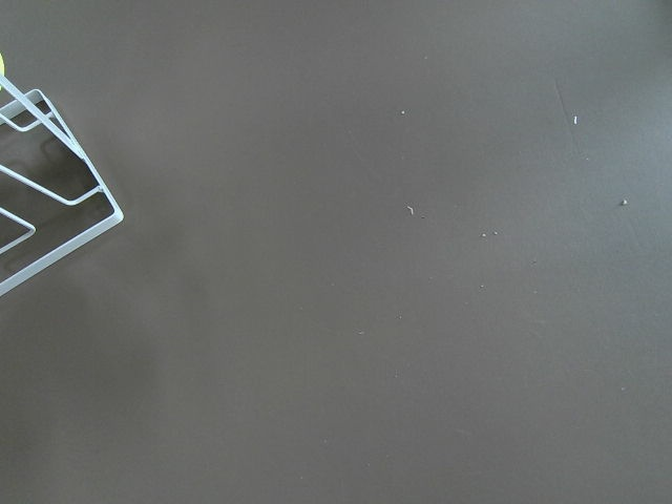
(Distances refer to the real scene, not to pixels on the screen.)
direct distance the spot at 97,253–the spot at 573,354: 0.366 meters
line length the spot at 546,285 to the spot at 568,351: 0.051 meters
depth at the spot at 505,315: 0.369 meters
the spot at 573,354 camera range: 0.364 meters
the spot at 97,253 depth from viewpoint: 0.369 meters
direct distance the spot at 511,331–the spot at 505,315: 0.012 meters
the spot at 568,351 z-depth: 0.365 meters
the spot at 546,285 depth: 0.376 meters
